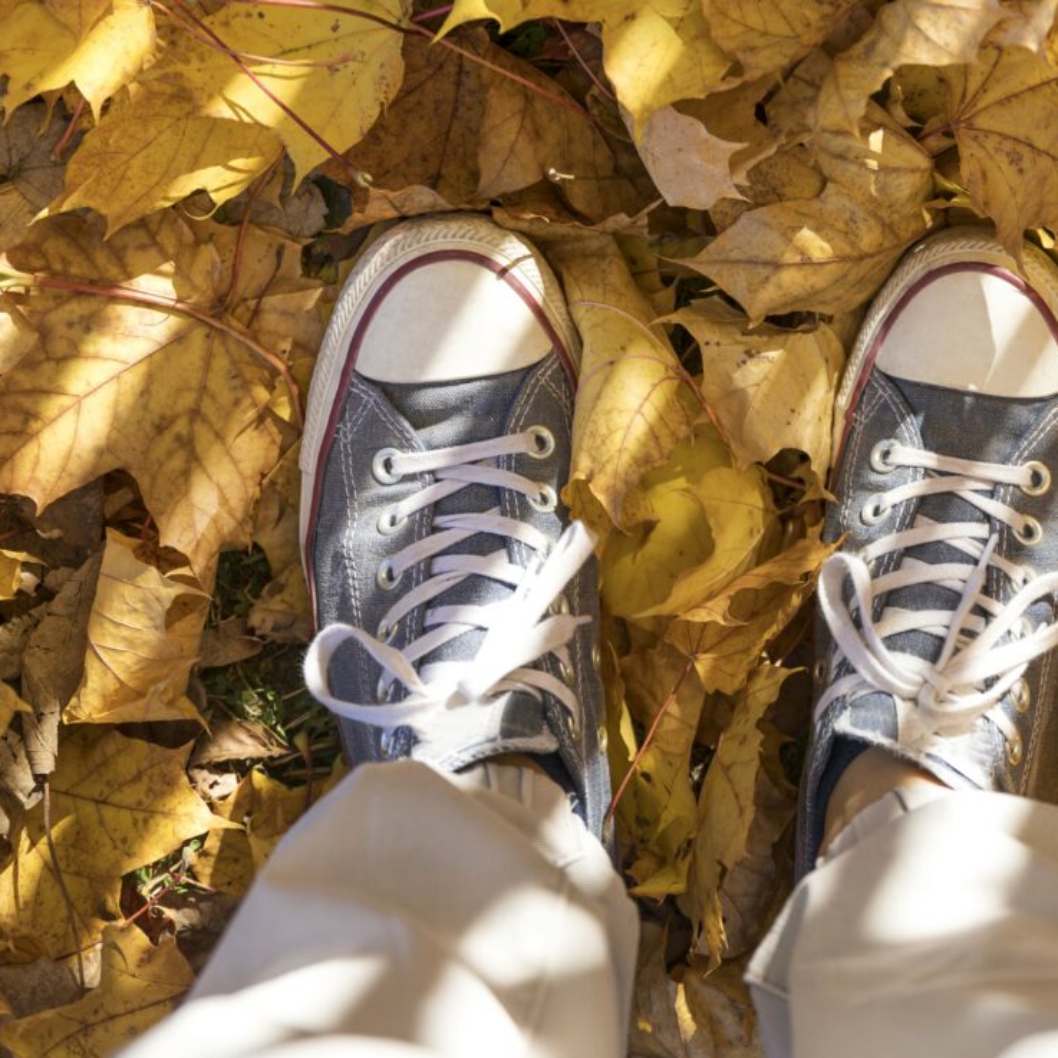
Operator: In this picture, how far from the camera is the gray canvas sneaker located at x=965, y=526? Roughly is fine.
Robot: Approx. 65 cm.
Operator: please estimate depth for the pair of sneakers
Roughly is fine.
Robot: Approx. 65 cm.
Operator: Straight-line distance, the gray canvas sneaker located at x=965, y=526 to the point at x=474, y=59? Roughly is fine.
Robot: Approx. 24 cm.
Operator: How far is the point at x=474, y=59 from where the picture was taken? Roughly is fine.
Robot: Approx. 62 cm.
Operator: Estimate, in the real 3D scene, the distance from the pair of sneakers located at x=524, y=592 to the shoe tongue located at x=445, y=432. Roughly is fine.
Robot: Approx. 7 cm.
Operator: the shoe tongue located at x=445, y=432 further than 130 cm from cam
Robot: Nope.
